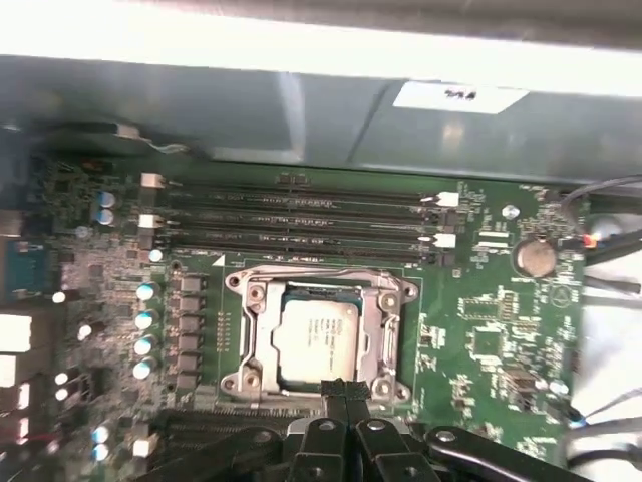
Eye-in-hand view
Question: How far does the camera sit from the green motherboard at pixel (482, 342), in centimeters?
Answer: 22.2 cm

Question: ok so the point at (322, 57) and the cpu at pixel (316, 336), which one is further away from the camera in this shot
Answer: The cpu at pixel (316, 336)

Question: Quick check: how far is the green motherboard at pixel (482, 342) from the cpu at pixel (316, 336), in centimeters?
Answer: 9.4 cm

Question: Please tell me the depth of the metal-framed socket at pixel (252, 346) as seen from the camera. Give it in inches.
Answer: 8.4 in

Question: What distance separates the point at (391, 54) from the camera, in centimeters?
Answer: 6.5 cm

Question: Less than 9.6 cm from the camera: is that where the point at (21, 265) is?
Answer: Nope

